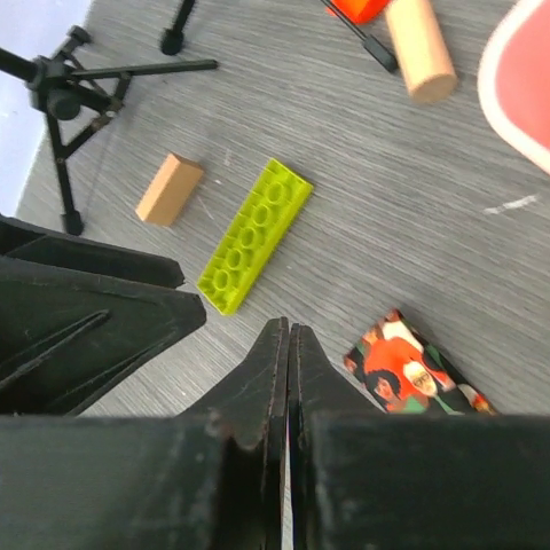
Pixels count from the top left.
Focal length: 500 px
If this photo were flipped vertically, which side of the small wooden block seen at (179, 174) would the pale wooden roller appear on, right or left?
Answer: right
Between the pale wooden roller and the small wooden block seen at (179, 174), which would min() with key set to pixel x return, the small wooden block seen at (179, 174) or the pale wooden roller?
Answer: the small wooden block
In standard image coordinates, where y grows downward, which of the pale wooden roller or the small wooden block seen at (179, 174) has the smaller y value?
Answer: the pale wooden roller
